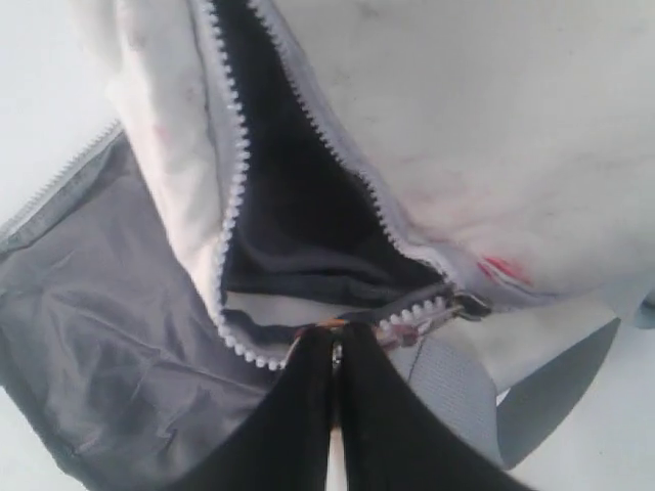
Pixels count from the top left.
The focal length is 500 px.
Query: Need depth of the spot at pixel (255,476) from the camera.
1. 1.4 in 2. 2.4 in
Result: 2. 2.4 in
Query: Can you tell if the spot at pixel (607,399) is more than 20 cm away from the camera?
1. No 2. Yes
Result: 2. Yes
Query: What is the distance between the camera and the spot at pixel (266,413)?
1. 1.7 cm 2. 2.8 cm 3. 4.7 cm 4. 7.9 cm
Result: 4. 7.9 cm
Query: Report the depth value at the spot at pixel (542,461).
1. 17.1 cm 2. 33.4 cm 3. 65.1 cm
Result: 2. 33.4 cm
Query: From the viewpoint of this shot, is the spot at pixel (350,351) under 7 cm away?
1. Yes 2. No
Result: 2. No
